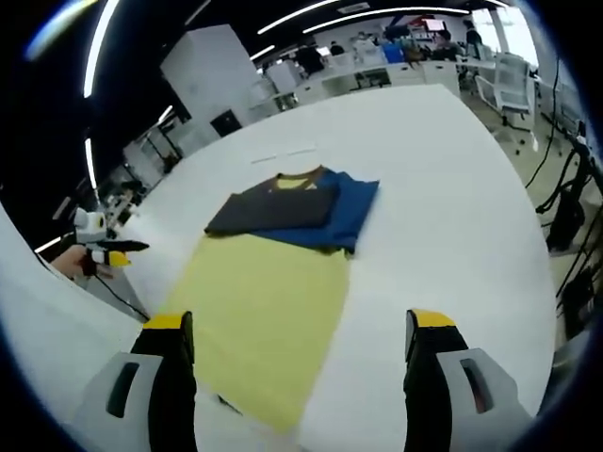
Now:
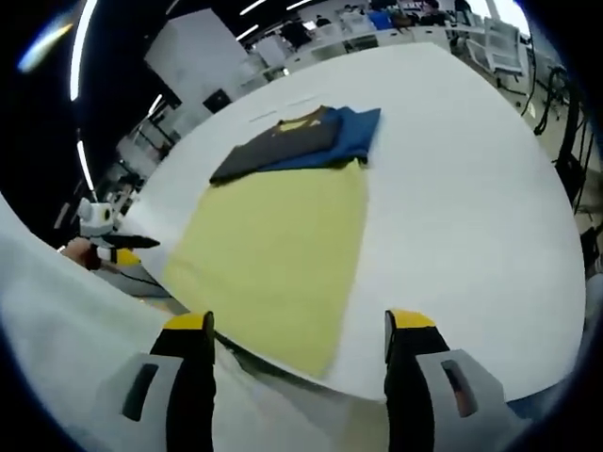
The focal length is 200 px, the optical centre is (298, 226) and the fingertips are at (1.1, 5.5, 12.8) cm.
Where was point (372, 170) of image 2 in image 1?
[358, 261]
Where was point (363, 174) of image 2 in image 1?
[348, 265]
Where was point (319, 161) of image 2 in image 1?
[309, 241]
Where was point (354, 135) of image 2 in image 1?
[347, 214]
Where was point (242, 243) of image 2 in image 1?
[230, 312]
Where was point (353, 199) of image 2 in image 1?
[334, 293]
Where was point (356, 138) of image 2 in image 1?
[348, 219]
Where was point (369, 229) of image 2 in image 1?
[343, 327]
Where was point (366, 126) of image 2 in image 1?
[360, 205]
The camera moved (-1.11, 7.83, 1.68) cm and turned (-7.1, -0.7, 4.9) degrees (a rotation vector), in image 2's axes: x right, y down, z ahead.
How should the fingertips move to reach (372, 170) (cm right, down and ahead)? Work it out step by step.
Same point in image 1: (358, 261)
Lens distortion: too large to triangulate
Estimated depth ≈ 22.8 cm
Right of the camera ≈ 9.1 cm
Down from the camera ≈ -6.9 cm
From the fingertips = (right, down, depth) − fingertips = (9.1, -6.9, 22.8) − (1.1, 5.5, 12.8) = (8.0, -12.4, 10.0) cm
Is that point where the fingertips would close? no
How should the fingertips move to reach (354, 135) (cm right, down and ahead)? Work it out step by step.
Same point in image 1: (347, 214)
Lens distortion: too large to triangulate
Estimated depth ≈ 26.6 cm
Right of the camera ≈ 8.3 cm
Down from the camera ≈ -13.5 cm
From the fingertips = (right, down, depth) − fingertips = (8.3, -13.5, 26.6) − (1.1, 5.5, 12.8) = (7.2, -19.0, 13.8) cm
Is that point where the fingertips would close? no
